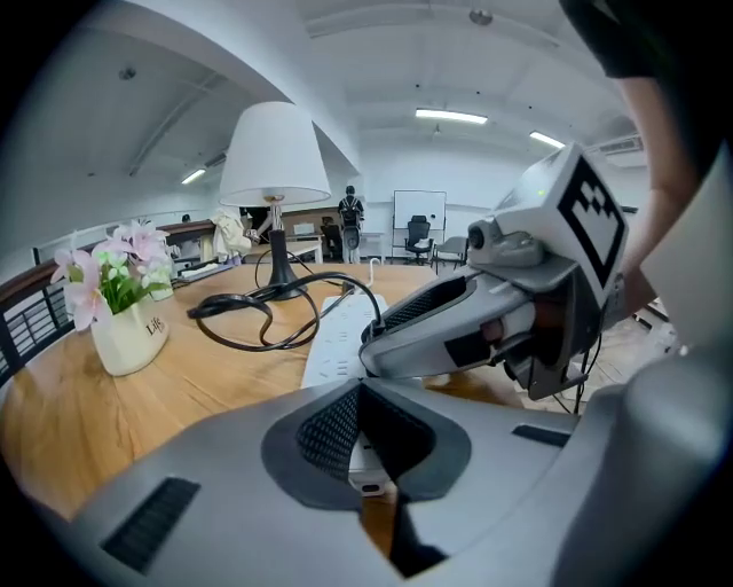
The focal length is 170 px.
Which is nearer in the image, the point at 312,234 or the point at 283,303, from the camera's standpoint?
the point at 283,303

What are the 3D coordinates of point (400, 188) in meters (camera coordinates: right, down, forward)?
(0.887, -2.482, 3.616)

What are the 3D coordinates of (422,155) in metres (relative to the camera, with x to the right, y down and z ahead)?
(1.374, -3.210, 3.223)

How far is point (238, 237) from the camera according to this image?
81.8cm

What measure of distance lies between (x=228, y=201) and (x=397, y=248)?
418.2 cm

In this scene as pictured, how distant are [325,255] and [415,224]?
88.04 inches

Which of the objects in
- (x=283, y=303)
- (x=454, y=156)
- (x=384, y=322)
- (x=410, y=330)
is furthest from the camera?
(x=454, y=156)

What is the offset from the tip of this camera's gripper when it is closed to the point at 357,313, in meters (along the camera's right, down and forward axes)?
(-0.014, -0.030, 0.106)

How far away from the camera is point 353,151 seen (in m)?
2.834

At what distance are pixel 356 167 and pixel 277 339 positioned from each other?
13.184 feet

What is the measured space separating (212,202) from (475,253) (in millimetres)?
6038

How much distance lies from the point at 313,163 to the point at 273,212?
0.397ft

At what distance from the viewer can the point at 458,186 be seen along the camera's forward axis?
3327 mm

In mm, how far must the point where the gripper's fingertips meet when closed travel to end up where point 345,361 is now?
39

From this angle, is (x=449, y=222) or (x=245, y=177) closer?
(x=245, y=177)

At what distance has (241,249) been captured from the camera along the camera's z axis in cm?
85.7

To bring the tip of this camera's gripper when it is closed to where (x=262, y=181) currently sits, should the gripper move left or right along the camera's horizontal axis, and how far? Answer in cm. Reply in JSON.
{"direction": "left", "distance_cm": 14.2}

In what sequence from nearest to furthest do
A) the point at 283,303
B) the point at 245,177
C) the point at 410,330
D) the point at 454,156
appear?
the point at 410,330
the point at 245,177
the point at 283,303
the point at 454,156

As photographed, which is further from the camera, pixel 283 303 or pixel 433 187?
pixel 433 187

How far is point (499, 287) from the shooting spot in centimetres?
7.4

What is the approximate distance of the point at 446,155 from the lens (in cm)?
311.5

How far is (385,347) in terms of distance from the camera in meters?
0.093

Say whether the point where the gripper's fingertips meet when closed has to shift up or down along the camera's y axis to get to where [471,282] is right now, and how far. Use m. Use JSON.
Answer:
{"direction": "up", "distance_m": 0.061}

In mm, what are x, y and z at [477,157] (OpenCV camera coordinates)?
(2674, -3202, 2955)

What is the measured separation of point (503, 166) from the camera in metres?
2.860

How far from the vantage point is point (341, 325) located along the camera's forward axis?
0.192 m

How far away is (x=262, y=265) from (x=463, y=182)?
14.925ft
